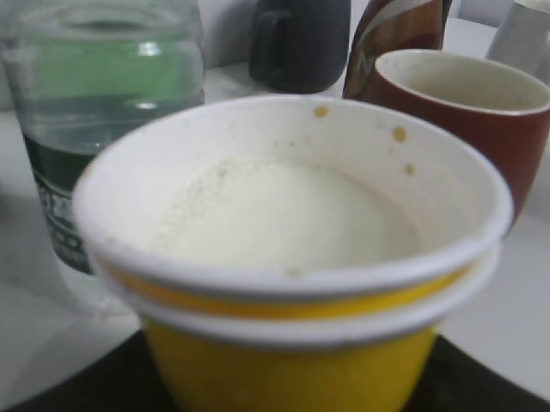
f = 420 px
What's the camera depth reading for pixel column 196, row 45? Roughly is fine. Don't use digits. forty centimetres
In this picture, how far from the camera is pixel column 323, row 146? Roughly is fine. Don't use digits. twelve centimetres
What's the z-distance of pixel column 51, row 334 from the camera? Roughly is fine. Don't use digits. sixteen centimetres
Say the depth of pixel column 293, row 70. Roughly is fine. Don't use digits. thirty-six centimetres
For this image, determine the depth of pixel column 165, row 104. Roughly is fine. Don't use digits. thirteen centimetres
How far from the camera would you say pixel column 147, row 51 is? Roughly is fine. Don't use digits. twelve centimetres
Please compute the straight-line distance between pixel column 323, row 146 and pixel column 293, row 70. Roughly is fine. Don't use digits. twenty-six centimetres
